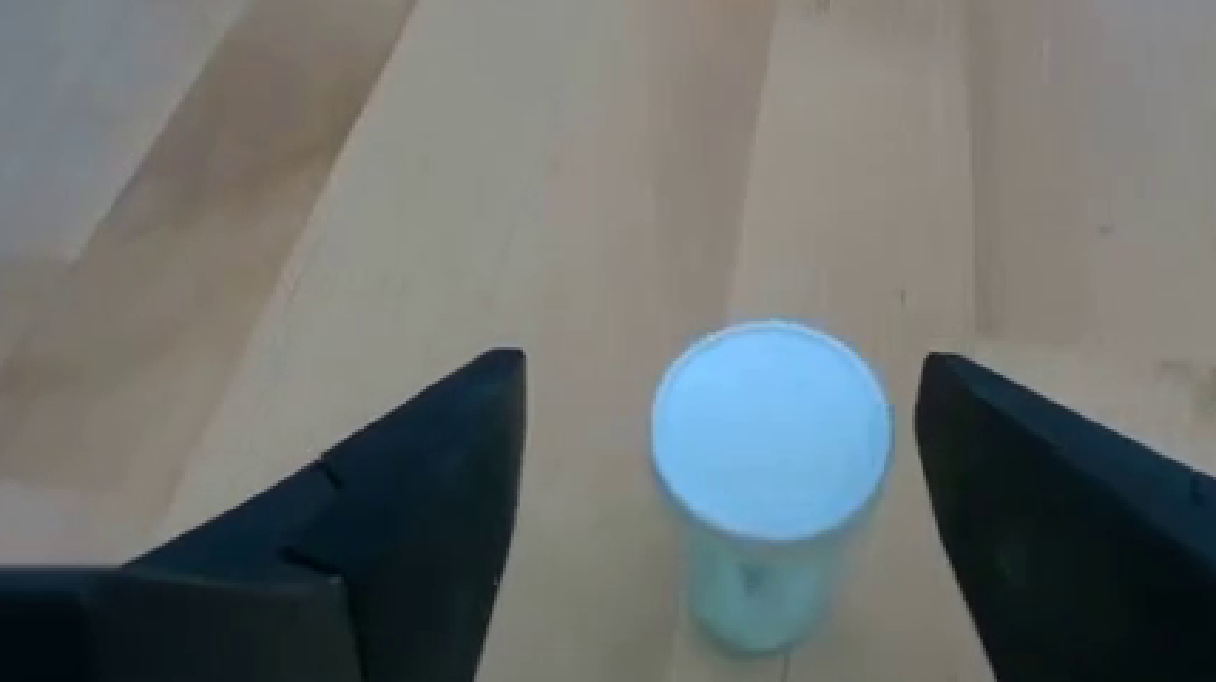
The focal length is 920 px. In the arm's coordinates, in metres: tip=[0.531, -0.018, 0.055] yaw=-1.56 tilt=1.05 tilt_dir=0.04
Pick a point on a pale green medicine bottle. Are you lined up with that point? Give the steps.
Pale green medicine bottle: pixel (774, 475)
Where the gripper would land, going straight down: (727, 401)
Error right in the image ≈ 0.004 m
Error up in the image ≈ -0.012 m
Image right, in the arm's axes = (cos(yaw), sin(yaw)) = (cos(-1.56), sin(-1.56)) = (0.011, -1.000)
Image up, in the arm's axes = (-sin(yaw), cos(yaw)) = (1.000, 0.011)
Move = error right * image right + error up * image up = 0.004 * (0.011, -1.000) + (-0.012) * (1.000, 0.011) = (-0.012, -0.004) m
New position = tip + move = (0.531, -0.018) + (-0.012, -0.004) = (0.519, -0.022) m
Distance to move = sqrt((-0.012)^2 + (-0.004)^2) = 0.013 m
Lined up (within 0.02 m)? 0.013 < 0.02, so yes
